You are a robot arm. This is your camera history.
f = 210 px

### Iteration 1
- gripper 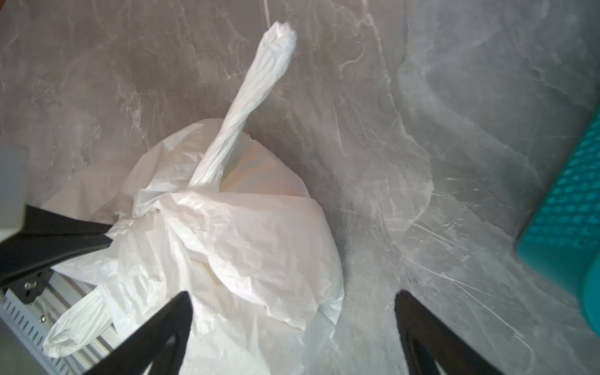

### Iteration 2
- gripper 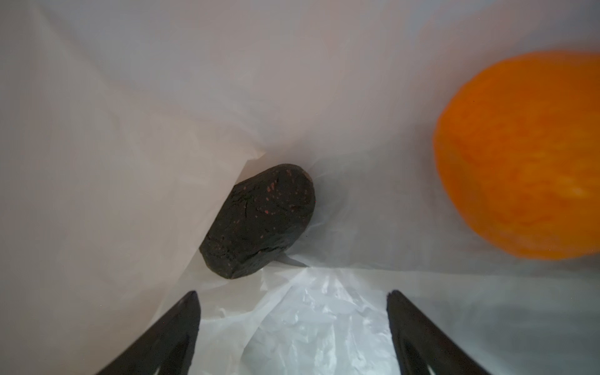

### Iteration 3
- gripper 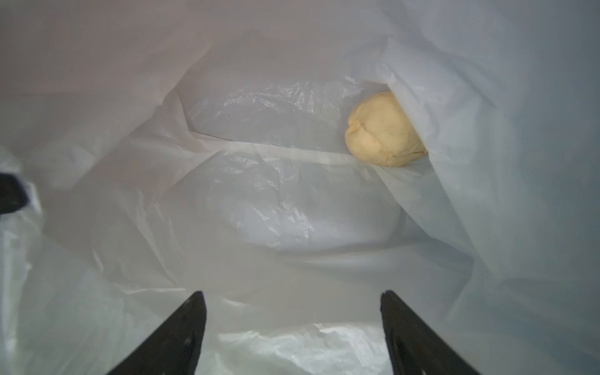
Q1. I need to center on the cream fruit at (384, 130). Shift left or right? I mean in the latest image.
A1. Right.

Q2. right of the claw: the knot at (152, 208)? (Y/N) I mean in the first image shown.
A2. N.

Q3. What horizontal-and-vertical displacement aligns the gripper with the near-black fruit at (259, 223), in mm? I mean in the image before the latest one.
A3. Left: 20 mm, then up: 17 mm.

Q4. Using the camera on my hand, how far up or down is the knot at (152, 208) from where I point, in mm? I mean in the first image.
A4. Up: 3 mm.

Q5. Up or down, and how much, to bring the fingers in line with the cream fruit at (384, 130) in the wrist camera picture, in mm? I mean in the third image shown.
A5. Up: 44 mm.

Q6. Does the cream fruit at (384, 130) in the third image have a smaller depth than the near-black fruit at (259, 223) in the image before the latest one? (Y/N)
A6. N.

